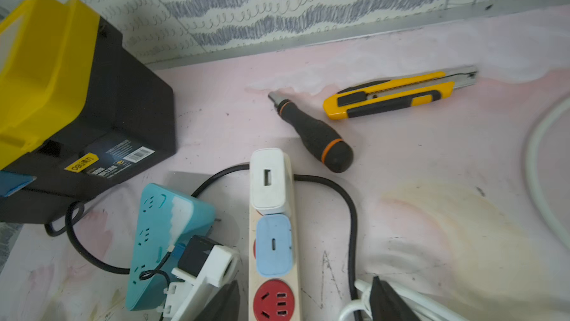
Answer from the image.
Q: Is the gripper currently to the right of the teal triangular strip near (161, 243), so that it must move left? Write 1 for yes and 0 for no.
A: 1
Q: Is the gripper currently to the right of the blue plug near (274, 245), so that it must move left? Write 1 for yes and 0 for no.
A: 1
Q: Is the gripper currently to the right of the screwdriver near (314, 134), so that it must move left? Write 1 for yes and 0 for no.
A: 0
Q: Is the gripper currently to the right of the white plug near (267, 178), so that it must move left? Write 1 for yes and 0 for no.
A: 1
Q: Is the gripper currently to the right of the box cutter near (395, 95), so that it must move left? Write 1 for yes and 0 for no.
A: 0
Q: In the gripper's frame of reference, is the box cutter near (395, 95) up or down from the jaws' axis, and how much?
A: 0.054 m up
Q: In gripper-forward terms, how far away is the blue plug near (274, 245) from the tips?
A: 0.066 m
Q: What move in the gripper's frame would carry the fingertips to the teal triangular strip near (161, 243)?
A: 0.166 m left, 0.092 m down, 0.124 m forward
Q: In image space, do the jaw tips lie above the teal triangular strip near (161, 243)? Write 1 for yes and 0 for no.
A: 0
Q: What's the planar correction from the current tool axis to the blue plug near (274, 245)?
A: 0.023 m left, 0.037 m down
